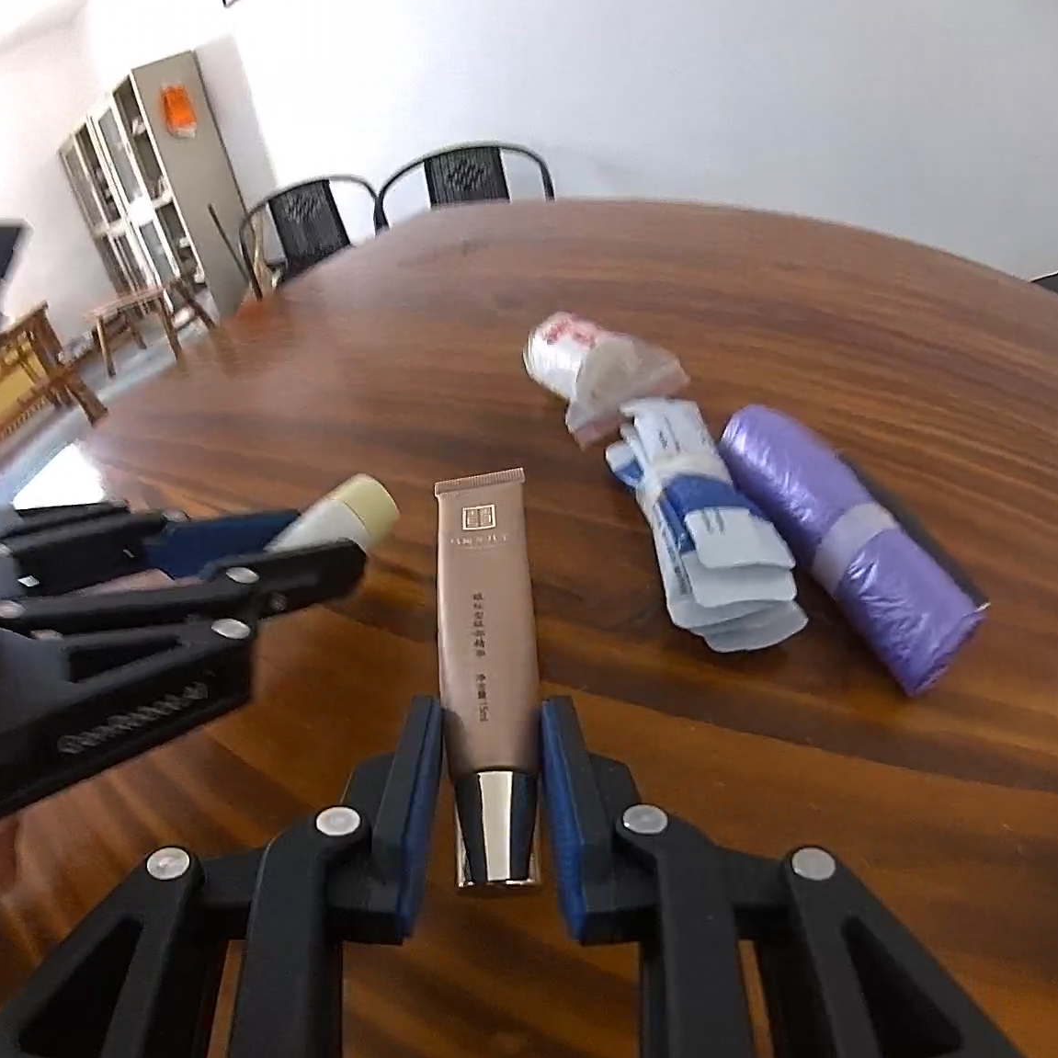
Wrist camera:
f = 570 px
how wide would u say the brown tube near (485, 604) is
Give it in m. 0.021 metres
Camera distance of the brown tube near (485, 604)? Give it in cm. 13.1 centimetres
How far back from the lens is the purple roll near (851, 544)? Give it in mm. 124 millimetres
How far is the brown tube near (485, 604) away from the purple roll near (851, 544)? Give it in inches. 3.8 inches
